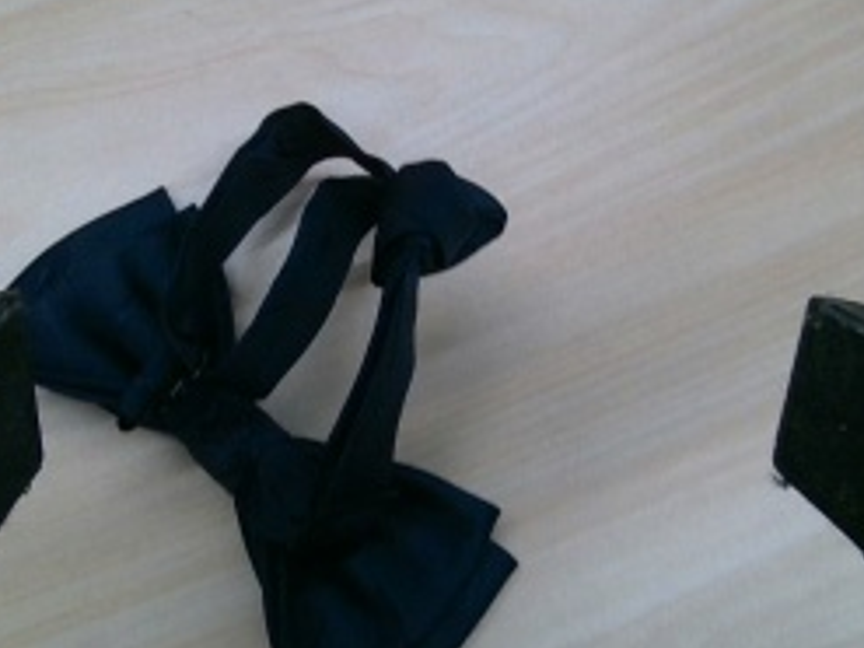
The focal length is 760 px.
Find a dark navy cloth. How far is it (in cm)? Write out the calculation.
Position in the image: (386, 569)
Edges: (203, 206), (495, 590)
Size in the image = √((495 - 203)² + (590 - 206)²) = 482 px
True size ≈ 9.9 cm
Distance = focal length · true size / size in the image = 760 · 9.9 / 482 = 15.6 cm
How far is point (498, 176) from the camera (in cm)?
17.7
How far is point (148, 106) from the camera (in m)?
0.180
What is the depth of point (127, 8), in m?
0.187
